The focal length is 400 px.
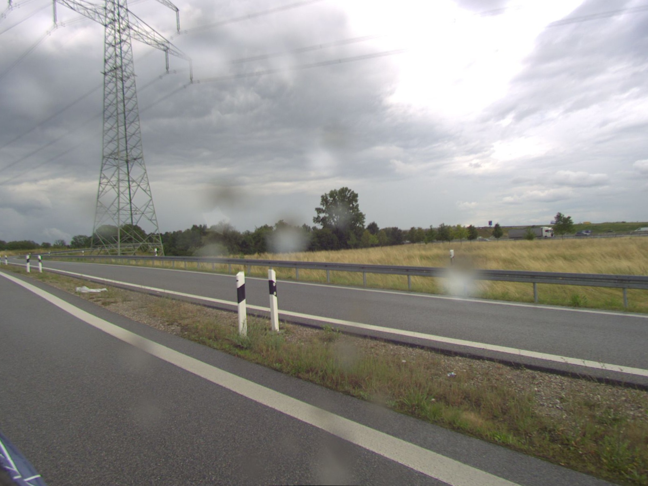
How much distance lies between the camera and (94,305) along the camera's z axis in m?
10.4

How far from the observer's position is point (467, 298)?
11429 millimetres

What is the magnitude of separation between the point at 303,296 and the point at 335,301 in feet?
4.10

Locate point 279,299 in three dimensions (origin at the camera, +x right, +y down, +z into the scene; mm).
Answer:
(-1209, 1492, 10866)

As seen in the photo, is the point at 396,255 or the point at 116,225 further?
the point at 116,225

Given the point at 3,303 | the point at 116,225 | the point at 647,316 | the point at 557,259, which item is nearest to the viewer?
the point at 647,316

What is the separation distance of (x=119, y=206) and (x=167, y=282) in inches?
2707

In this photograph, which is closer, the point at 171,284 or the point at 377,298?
the point at 377,298

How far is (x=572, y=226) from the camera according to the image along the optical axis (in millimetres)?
79822

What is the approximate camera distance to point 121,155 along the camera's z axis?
7889 centimetres

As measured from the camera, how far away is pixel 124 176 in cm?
7875

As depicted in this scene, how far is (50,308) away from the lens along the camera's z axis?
32.6 feet

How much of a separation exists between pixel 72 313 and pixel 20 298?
13.5 ft

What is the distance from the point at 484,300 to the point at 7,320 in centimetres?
1112

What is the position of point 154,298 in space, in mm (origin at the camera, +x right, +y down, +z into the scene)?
(-4902, 1577, 11667)

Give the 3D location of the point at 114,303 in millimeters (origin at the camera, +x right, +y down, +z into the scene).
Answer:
(-5657, 1587, 10837)

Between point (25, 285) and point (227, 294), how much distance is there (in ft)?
32.9

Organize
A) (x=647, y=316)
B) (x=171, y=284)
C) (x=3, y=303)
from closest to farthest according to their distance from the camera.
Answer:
(x=647, y=316), (x=3, y=303), (x=171, y=284)

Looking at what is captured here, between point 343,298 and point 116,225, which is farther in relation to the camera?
point 116,225

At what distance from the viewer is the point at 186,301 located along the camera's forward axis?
10.3 m

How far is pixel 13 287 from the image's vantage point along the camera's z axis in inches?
621

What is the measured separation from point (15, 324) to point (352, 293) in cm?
838

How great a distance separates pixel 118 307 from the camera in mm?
10156
